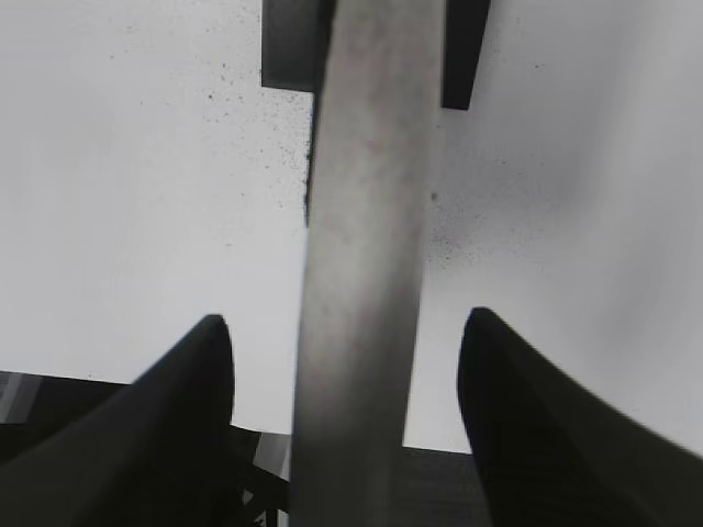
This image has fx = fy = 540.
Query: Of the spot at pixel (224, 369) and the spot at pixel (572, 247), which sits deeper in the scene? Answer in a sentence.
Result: The spot at pixel (572, 247) is more distant.
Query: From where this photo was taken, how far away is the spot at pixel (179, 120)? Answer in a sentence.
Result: The spot at pixel (179, 120) sits about 21.3 cm away.
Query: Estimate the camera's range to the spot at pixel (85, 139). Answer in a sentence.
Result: The spot at pixel (85, 139) sits about 21.8 cm away.
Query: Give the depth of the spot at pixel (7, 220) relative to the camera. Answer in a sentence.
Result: It's roughly 23.6 cm from the lens.
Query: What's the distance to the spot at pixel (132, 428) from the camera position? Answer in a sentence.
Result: The camera is 7.5 cm from the spot at pixel (132, 428).
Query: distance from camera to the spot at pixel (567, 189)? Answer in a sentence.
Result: I'd estimate 22.0 cm.
